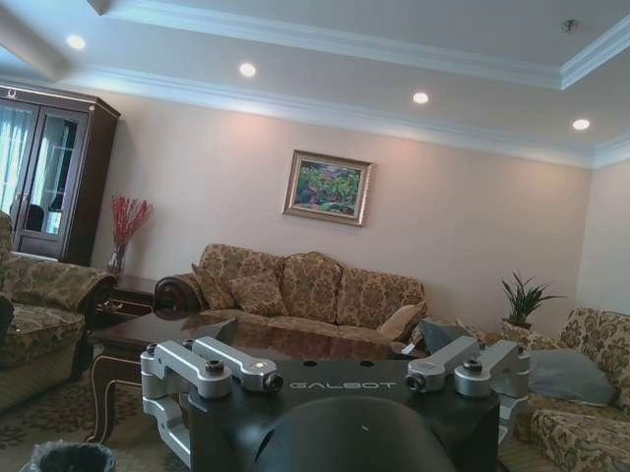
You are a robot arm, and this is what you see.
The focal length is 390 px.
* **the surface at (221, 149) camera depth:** 12.4 ft.
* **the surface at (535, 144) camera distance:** 12.4 ft.
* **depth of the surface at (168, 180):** 12.4 ft.
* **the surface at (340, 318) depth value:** 11.0 ft.
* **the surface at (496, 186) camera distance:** 12.4 ft.
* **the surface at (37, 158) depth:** 11.1 ft.
